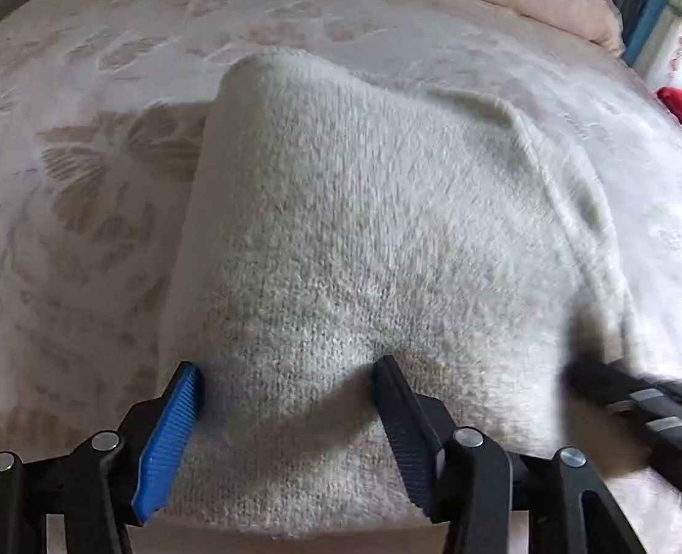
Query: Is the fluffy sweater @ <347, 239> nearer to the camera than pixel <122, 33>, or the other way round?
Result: the fluffy sweater @ <347, 239>
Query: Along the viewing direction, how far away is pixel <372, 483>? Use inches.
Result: 3.9 inches
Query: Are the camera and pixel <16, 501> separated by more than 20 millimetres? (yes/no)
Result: yes
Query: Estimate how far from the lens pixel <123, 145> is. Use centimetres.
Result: 21.0 centimetres
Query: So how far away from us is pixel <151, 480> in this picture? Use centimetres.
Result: 6.1 centimetres
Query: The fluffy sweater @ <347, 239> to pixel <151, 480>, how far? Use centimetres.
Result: 9.3 centimetres
